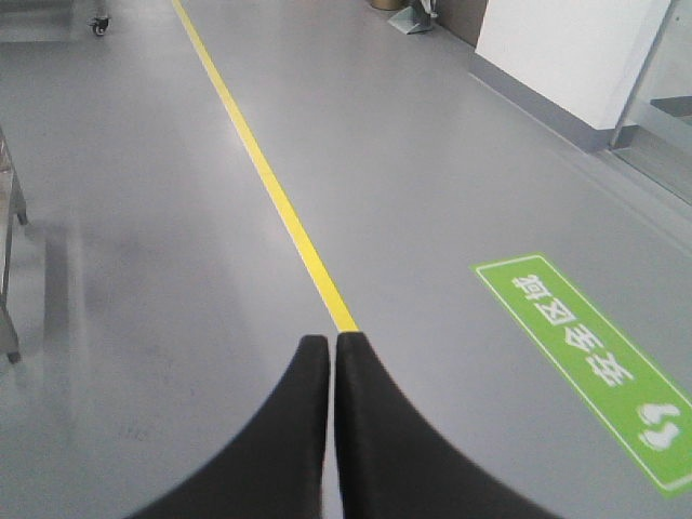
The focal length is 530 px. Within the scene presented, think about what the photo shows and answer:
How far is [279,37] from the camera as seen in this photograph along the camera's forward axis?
324.0 centimetres

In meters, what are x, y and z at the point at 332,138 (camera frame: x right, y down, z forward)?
(-0.006, -0.414, 2.285)

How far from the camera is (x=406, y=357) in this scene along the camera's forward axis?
54.13 inches

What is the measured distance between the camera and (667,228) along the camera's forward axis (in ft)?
6.568

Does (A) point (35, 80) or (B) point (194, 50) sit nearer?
(A) point (35, 80)

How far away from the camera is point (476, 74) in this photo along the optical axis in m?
3.016

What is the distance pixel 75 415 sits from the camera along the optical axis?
3.641 ft

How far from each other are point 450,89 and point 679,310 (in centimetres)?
165.6

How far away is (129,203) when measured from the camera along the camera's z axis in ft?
5.847

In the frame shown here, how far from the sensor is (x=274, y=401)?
0.281ft

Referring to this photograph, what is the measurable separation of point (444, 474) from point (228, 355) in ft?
4.329

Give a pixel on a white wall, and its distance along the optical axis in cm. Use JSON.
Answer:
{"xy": [573, 55], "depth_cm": 240.3}

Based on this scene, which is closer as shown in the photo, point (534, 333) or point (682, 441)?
point (682, 441)

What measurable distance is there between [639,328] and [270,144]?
145.3 cm

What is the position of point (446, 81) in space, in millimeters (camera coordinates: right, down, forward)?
(615, -846, 2942)

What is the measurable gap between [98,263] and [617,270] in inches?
63.90

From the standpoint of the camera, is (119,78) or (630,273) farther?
(119,78)

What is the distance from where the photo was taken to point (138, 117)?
2.266 m
